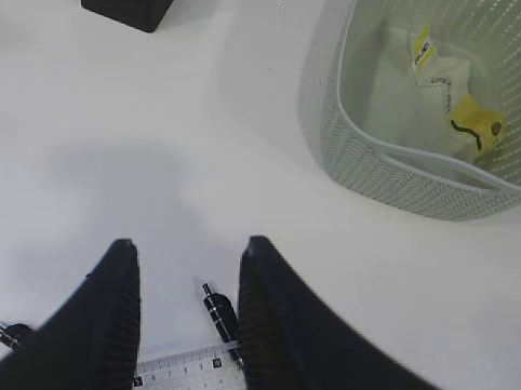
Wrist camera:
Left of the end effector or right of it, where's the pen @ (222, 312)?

right

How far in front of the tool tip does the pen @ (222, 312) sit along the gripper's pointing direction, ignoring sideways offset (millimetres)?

170

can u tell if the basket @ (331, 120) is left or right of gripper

right

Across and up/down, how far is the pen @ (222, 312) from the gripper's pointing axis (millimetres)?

right by 26, down by 172

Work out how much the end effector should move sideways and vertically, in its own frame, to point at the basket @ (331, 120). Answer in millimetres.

right by 103, down by 63

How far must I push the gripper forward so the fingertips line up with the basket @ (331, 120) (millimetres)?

233

